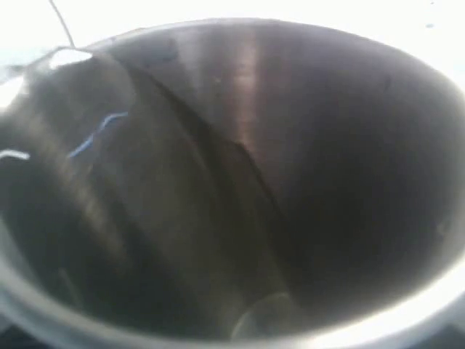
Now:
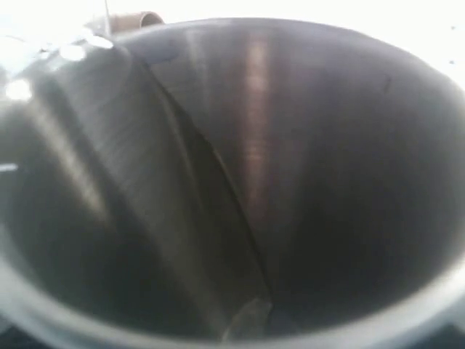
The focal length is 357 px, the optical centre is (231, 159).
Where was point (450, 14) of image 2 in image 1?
out of view
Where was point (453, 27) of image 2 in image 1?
out of view
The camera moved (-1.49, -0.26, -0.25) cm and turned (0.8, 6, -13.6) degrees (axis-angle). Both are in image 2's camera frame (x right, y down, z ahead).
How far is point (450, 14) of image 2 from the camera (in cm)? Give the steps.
In image 1: out of view, so can't triangulate
Depth ≈ 58.7 cm
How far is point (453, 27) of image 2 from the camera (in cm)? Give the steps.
In image 1: out of view, so can't triangulate
Depth ≈ 58.8 cm
